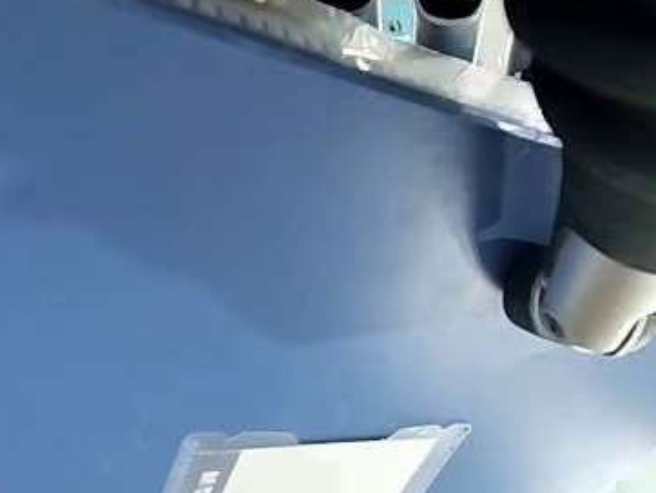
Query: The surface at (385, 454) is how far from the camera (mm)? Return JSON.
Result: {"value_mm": 145}
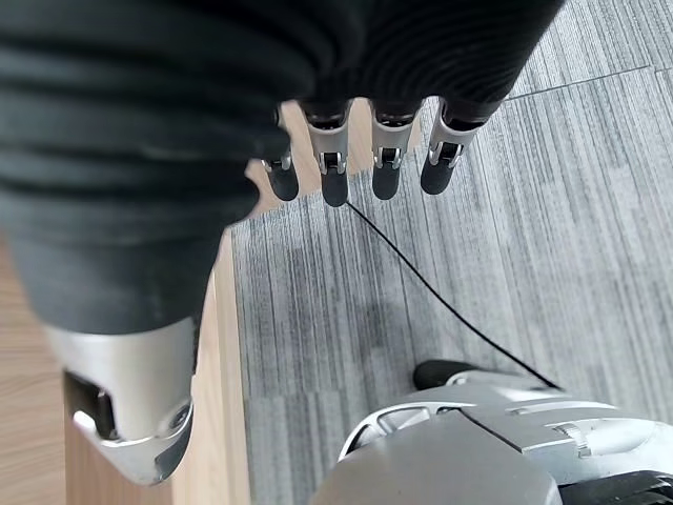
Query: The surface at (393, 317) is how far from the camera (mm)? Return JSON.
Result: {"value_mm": 615}
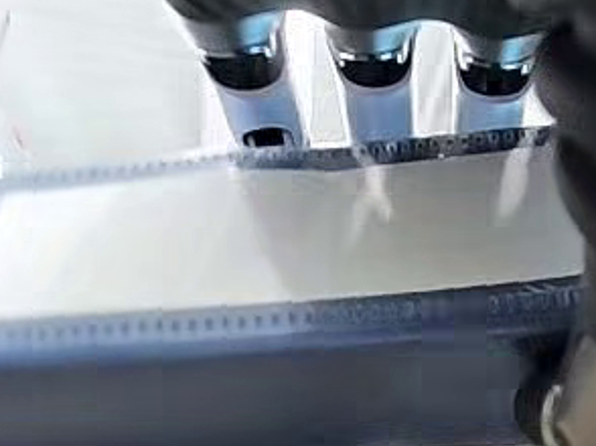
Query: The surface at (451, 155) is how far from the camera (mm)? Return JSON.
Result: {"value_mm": 113}
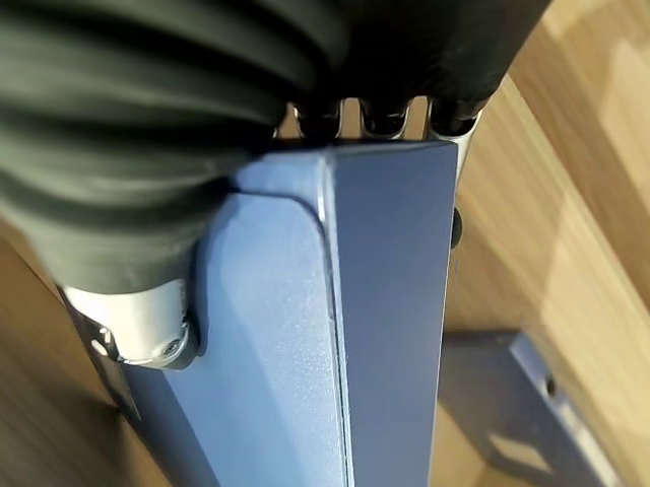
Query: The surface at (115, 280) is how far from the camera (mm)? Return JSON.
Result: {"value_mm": 69}
